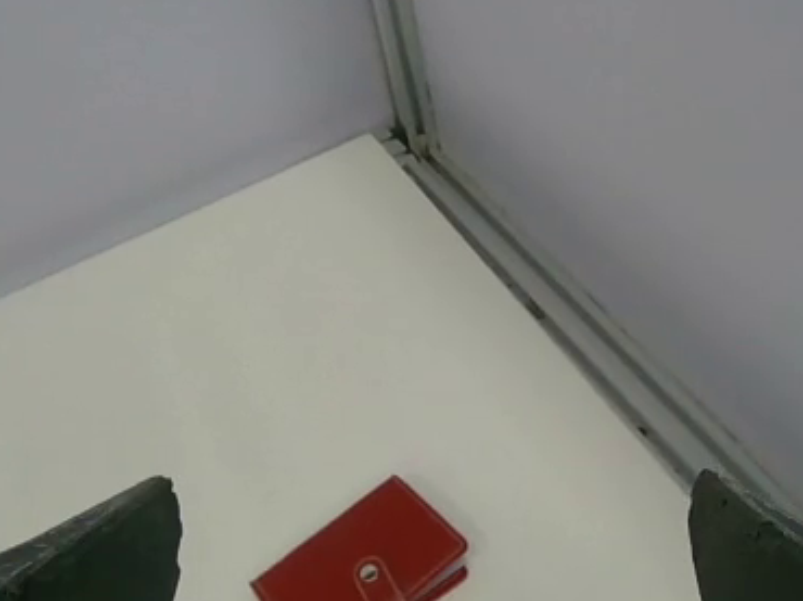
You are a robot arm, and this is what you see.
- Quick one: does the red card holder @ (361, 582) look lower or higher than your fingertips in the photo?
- In the photo, the red card holder @ (361, 582) appears lower than the fingertips.
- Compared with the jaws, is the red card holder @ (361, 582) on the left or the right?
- From what I can see, left.
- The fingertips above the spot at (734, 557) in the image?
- Yes.
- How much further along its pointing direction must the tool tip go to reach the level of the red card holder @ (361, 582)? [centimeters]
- About 13.0 centimeters along the axis.
